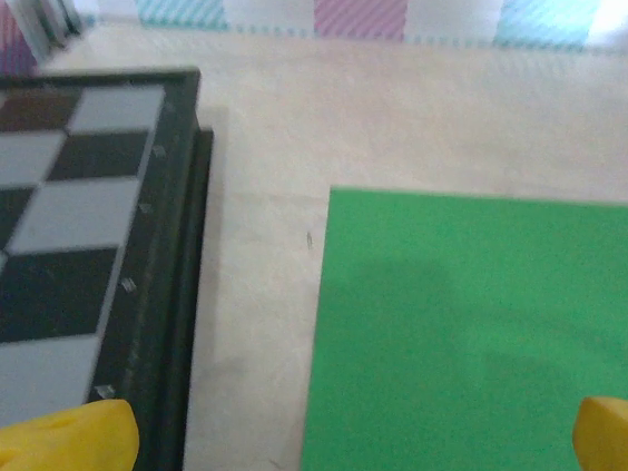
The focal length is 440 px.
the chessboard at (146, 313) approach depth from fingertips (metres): 0.06
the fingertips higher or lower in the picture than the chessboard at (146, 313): lower
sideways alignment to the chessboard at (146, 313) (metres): 0.07 left
